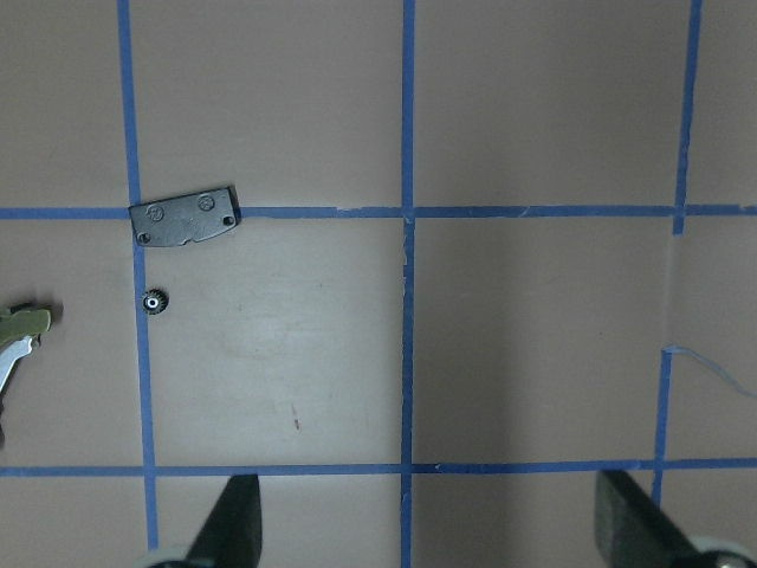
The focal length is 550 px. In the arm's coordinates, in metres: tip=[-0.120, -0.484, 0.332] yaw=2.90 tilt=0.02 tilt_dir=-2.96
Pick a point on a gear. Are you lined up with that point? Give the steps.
Gear: at (154, 303)
Where the gripper would land: (392, 309)
Error right in the picture ≈ -0.212 m
Error up in the picture ≈ 0.013 m
Picture right, in the arm's axes = (cos(yaw), sin(yaw)) = (cos(2.90), sin(2.90)) = (-0.971, 0.239)
Picture up, in the arm's axes = (-sin(yaw), cos(yaw)) = (-0.239, -0.971)
Move = error right × picture right + error up × picture up = -0.212 × (-0.971, 0.239) + 0.013 × (-0.239, -0.971) = (0.203, -0.063) m
Target = tip + move = (-0.120, -0.484) + (0.203, -0.063) = (0.083, -0.547) m
Length of the move = √(0.203² + (-0.063)²) = 0.213 m
Lined up (within 0.02 m)? 0.213 ≥ 0.02, so no
